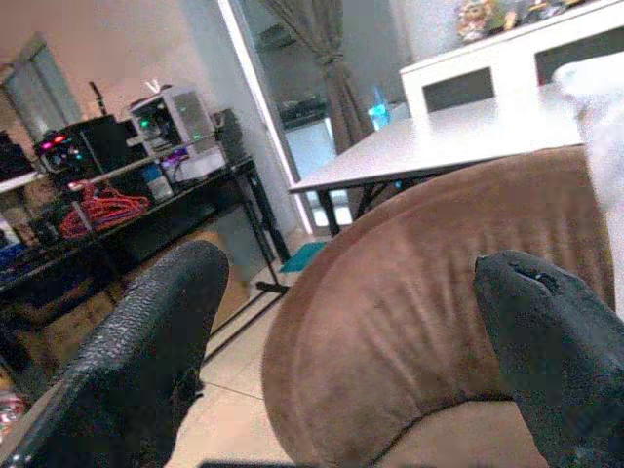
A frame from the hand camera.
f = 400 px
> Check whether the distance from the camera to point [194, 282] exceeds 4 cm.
yes
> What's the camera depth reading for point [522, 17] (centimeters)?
138.6 cm
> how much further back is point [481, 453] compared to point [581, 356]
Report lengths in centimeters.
52.3 cm
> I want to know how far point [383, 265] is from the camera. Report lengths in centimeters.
68.4 cm
